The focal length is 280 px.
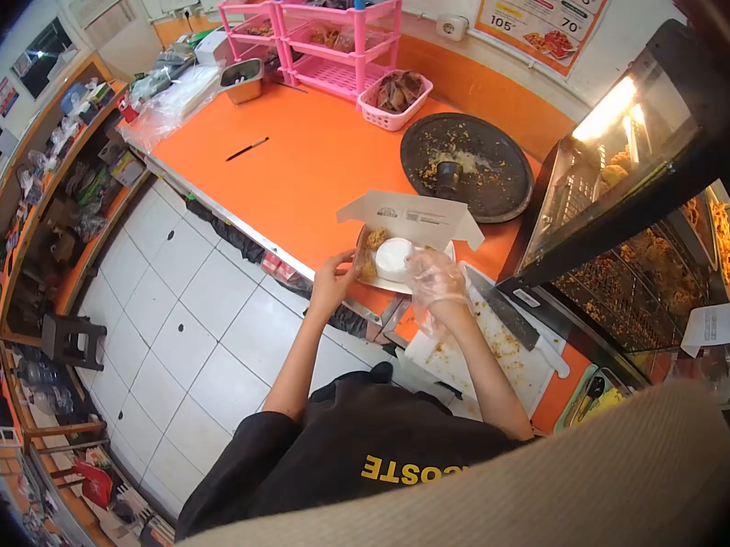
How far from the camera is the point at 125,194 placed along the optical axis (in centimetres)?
140.8

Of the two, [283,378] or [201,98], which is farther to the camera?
[201,98]

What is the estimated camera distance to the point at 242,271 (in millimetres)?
1463

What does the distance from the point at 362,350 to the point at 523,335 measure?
0.95 m

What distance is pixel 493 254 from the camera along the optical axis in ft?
1.98

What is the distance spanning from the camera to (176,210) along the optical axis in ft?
5.21

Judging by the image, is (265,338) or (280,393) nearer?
(280,393)

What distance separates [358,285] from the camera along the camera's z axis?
0.56 metres

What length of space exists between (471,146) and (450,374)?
0.58 metres

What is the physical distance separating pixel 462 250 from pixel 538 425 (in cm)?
46.7

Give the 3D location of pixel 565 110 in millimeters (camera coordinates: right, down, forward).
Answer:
(612, -496, 580)

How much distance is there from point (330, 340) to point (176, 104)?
126.7 centimetres

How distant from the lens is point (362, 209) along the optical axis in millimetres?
524

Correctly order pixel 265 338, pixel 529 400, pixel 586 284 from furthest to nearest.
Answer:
pixel 265 338 → pixel 529 400 → pixel 586 284

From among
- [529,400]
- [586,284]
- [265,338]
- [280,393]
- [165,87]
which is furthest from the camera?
[265,338]

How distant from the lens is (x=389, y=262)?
1.854 ft

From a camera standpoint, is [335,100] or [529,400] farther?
[335,100]

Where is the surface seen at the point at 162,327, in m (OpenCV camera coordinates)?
(-1.235, 0.333, 1.358)

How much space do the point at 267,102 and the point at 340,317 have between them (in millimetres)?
946

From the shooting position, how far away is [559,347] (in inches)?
21.21

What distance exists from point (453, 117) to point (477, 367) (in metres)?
0.65

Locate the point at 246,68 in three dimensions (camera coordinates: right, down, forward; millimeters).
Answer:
(-444, -762, 768)

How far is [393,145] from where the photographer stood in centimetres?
71.5
